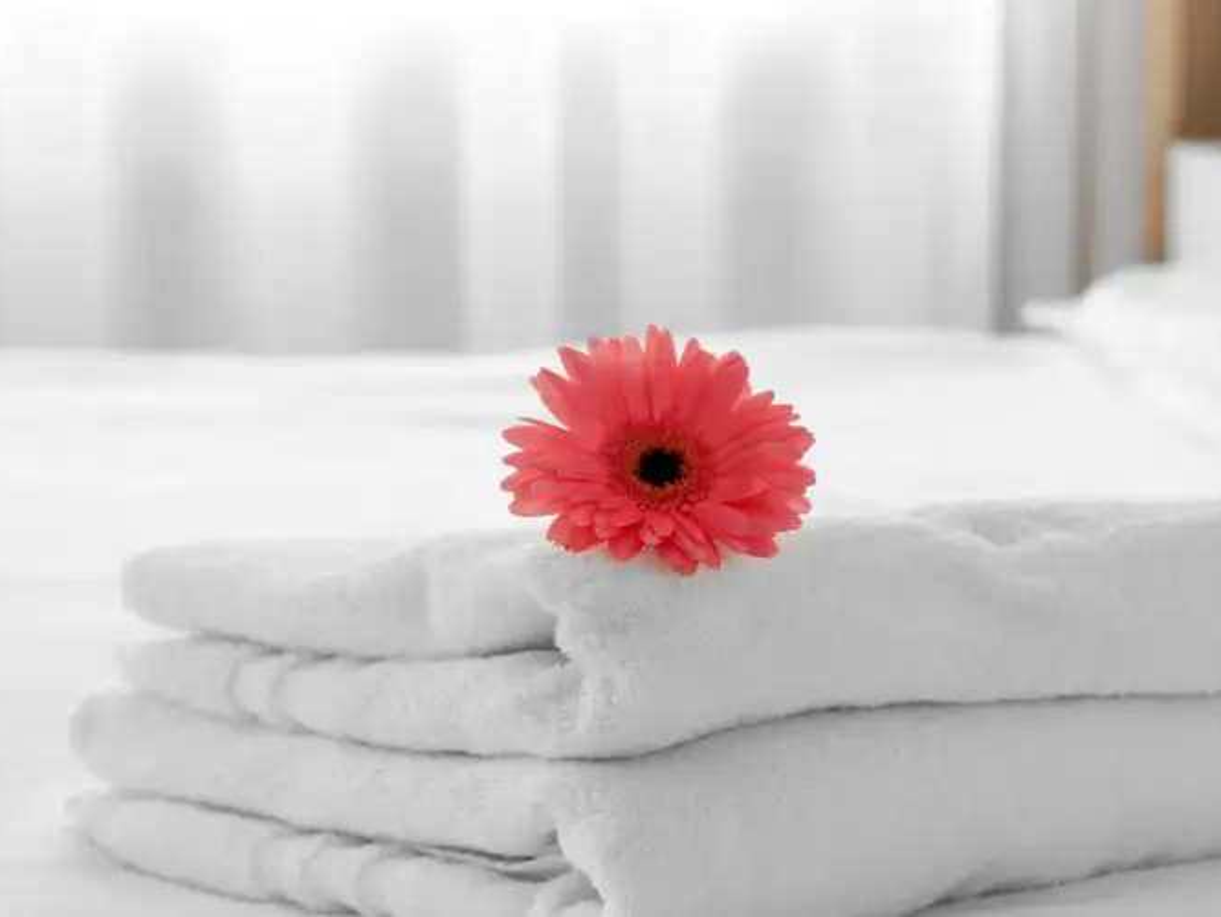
Q: Estimate the distance from the camera to the folded white towel at 752,626.
A) 1.47 meters
B) 3.12 meters
A: A
Q: I need the length of the pink gerbera flower.
A) 0.10 meters
B) 0.29 meters
C) 0.17 meters
D) 0.06 meters
A: A
Q: Depth estimate for the pink gerbera flower, please.
A) 0.74 meters
B) 1.46 meters
A: B
